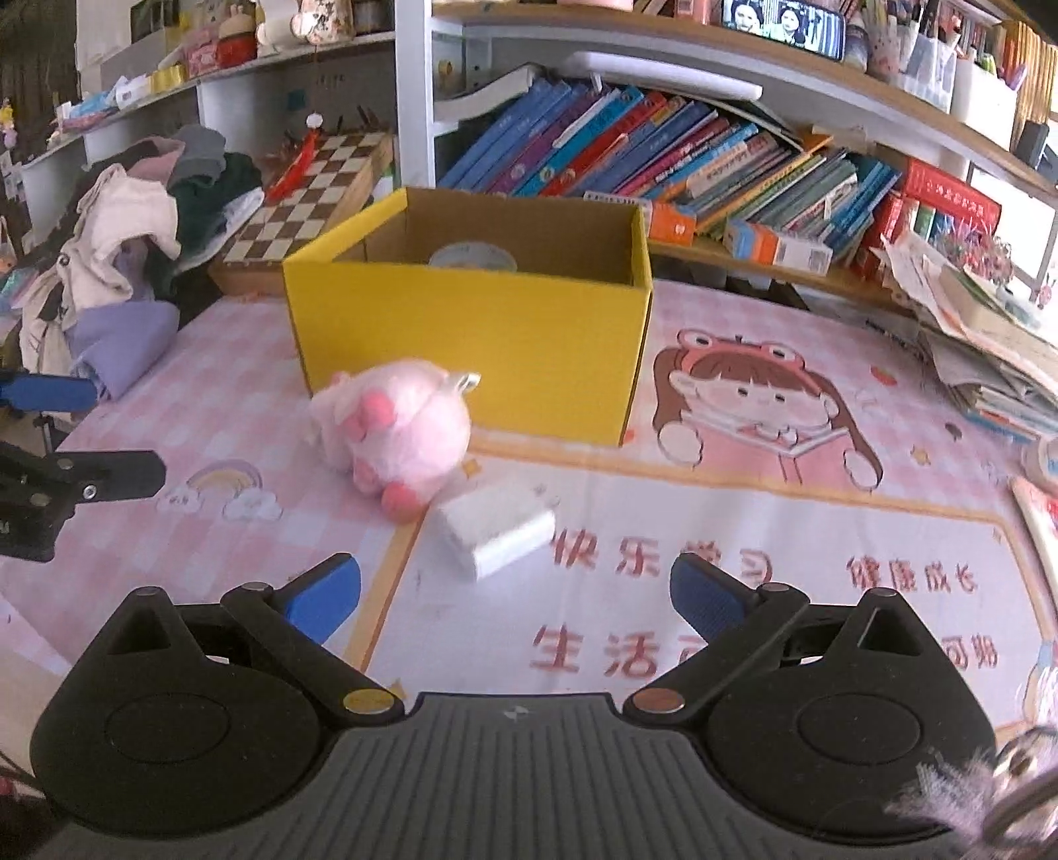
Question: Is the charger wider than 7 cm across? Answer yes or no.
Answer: no

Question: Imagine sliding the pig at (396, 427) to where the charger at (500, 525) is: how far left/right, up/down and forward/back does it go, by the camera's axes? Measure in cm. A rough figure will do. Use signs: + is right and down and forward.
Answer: +5, +5, +0

